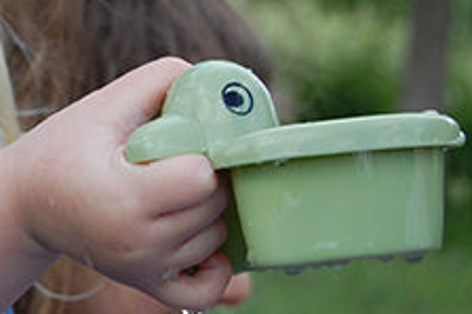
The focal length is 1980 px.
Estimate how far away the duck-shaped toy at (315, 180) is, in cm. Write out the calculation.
Edges: (126, 142), (443, 218)
Physical size ≈ 10.1 cm
Size in pixels = √((443 - 126)² + (218 - 142)²) = 326 px
Distance from the camera = focal length · physical size / size in pixels = 1980 · 10.1 / 326 = 61.3 cm
